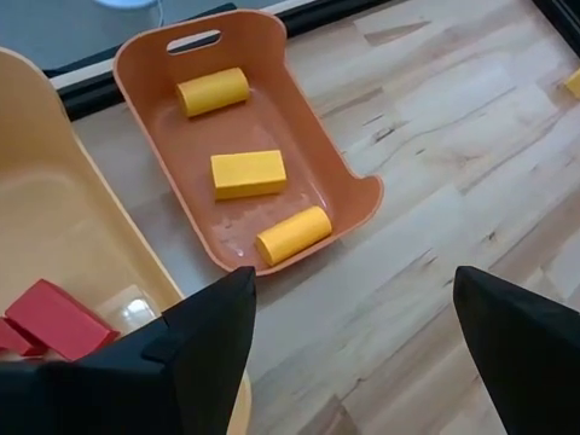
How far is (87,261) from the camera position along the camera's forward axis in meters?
0.31

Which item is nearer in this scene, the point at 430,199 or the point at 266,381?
the point at 266,381

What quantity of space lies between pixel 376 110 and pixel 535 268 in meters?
0.24

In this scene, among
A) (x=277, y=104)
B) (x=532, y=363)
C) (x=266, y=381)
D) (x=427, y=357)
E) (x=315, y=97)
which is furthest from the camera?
(x=315, y=97)

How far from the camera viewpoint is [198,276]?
330mm

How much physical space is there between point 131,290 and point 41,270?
0.216ft

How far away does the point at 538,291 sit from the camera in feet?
1.29

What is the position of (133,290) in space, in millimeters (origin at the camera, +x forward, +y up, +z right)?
(311, -57, -121)

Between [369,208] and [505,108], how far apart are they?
29.5cm

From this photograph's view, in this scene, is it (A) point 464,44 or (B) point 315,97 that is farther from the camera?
(A) point 464,44

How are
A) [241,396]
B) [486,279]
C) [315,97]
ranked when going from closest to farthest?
[486,279]
[241,396]
[315,97]

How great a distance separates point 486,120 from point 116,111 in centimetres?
40.1

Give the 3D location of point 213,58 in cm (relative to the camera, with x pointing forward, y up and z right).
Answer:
(34.9, 13.9, -6.7)

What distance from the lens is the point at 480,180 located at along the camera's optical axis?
42.3 cm

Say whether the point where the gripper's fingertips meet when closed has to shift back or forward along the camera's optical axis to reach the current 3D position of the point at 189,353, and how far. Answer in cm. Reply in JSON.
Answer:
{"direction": "back", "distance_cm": 4.4}

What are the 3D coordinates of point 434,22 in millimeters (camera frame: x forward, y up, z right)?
(485, 248, 184)

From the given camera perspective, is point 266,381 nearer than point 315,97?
Yes

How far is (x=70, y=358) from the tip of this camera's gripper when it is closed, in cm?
23.4

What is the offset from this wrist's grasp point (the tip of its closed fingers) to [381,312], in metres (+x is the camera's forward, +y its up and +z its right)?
(0.243, -0.066, 0.066)

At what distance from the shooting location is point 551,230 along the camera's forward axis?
1.386 feet

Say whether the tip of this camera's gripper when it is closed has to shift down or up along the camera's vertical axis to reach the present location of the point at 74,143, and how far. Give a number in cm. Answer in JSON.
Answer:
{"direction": "up", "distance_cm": 6.9}

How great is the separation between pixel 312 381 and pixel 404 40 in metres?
0.40

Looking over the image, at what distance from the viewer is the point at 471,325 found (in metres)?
0.09

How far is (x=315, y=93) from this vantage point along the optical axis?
1.353 ft

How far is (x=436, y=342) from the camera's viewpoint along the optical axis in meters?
0.35

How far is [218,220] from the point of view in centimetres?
34.6
